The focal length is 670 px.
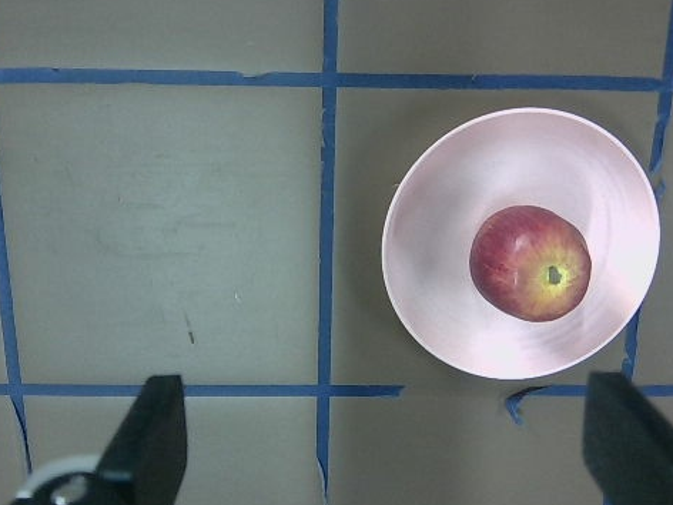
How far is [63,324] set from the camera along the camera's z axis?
0.503m

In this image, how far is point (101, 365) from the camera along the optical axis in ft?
1.682

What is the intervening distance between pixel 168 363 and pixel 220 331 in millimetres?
47

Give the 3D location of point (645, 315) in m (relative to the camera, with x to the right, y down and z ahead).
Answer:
(0.236, 0.048, 0.513)

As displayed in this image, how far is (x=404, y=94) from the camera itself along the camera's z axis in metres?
0.463

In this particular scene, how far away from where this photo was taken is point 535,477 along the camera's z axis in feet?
1.805

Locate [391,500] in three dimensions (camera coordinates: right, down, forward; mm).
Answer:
(45, 202, 553)

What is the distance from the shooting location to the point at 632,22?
45.3 cm

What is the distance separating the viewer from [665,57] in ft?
1.508

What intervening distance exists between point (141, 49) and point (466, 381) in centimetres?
34.3

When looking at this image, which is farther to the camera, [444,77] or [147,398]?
[444,77]

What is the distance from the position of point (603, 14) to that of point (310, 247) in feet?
0.855

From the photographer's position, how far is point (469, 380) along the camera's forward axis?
524mm

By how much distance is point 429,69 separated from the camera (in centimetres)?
45.8

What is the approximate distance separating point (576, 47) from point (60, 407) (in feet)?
1.529

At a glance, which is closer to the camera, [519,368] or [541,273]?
[541,273]

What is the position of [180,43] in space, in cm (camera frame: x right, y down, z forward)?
(-10.6, -14.2, 44.9)

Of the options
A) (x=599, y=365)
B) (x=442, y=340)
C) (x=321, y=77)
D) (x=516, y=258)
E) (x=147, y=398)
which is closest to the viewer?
(x=147, y=398)

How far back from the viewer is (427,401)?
0.528 meters

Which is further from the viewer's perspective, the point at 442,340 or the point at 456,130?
the point at 442,340

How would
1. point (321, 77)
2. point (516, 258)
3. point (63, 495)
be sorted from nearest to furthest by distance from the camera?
point (63, 495) → point (516, 258) → point (321, 77)

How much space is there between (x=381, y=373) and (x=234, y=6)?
11.39 inches

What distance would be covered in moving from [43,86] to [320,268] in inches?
9.11
